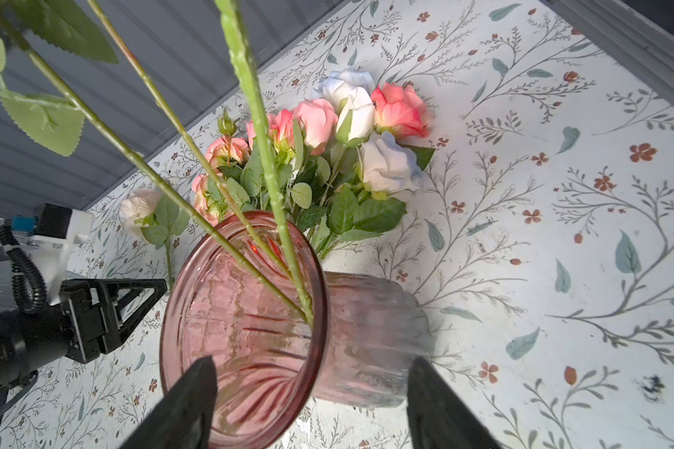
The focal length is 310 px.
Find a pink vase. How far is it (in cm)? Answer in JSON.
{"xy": [343, 359], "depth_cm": 18.4}
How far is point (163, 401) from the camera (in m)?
0.07
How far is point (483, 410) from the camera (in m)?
0.25
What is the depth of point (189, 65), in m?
0.60
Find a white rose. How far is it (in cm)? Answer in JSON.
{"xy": [390, 171], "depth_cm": 31.2}
